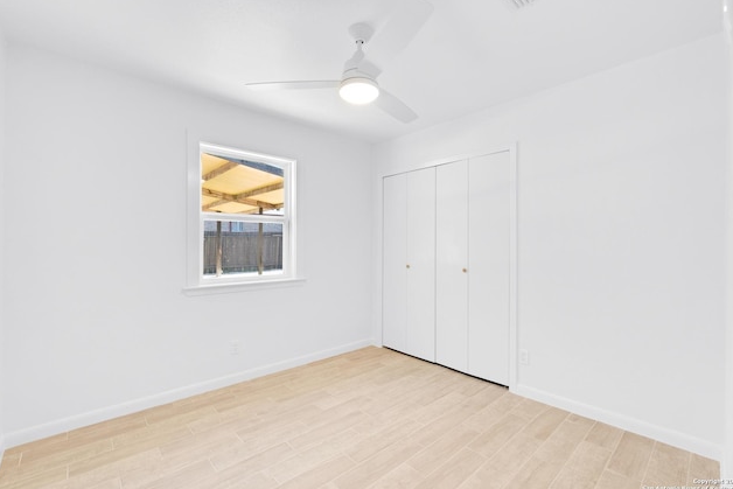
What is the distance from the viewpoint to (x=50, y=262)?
2.20m

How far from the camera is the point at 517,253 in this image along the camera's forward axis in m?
2.81

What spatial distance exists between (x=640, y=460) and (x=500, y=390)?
1.04 meters

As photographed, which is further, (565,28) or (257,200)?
(257,200)

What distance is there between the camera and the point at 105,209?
2.40 m

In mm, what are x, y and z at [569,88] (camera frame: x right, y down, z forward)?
(1530, -1181, 2527)

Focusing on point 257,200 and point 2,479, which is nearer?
point 2,479

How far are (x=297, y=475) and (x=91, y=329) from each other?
5.73 feet

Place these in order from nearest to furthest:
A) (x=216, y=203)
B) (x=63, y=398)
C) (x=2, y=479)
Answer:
1. (x=2, y=479)
2. (x=63, y=398)
3. (x=216, y=203)

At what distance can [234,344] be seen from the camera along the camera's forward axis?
3023mm

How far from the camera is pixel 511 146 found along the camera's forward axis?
2858 millimetres

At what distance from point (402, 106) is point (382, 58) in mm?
410

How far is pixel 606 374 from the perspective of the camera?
2.35 m

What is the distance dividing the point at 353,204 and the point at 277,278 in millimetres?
1230

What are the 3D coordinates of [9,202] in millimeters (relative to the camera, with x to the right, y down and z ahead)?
(-2185, -257, 2075)

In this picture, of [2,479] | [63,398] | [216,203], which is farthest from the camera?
[216,203]

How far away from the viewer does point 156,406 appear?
258 centimetres

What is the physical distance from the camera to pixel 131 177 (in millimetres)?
2495

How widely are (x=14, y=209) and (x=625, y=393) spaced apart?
411 centimetres

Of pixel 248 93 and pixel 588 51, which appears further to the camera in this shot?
pixel 248 93

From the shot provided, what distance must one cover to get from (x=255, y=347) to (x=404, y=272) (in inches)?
68.7

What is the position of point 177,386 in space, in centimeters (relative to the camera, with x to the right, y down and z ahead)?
(-151, 115, 272)

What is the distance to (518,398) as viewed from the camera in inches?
107
